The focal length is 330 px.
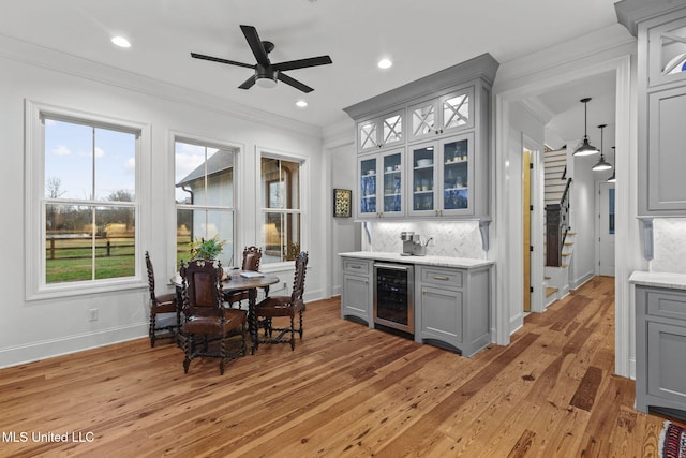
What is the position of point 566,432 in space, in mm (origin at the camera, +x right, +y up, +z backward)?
(1450, -1321, -2123)

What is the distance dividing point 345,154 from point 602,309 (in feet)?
16.7

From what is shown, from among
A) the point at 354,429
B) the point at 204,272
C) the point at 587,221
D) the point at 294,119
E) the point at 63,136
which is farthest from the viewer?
the point at 587,221

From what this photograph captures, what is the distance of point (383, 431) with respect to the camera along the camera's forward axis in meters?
2.14

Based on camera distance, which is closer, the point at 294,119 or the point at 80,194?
the point at 80,194

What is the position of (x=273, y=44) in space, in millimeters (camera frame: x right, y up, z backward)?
(-661, 1764, -3131)

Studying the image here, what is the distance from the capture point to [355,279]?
14.7 ft

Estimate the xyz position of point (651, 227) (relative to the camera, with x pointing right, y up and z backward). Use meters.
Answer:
(2.47, 0.01, -2.62)

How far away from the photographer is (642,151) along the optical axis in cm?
248

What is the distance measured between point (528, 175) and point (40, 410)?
6.06 meters

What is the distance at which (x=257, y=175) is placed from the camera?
4980mm

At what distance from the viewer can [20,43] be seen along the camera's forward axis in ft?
10.2

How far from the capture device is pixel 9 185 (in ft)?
10.2

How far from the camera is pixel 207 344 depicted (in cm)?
342

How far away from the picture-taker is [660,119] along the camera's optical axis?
7.90ft

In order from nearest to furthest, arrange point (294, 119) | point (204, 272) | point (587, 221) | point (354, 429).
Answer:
point (354, 429) < point (204, 272) < point (294, 119) < point (587, 221)

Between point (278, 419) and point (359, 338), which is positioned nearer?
point (278, 419)

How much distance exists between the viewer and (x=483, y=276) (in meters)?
3.61

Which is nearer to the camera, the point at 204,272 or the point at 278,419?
the point at 278,419

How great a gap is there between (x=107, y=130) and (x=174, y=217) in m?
1.22

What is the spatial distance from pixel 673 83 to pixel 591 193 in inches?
285

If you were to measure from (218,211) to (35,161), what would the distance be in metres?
1.98

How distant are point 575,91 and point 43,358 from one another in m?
6.64
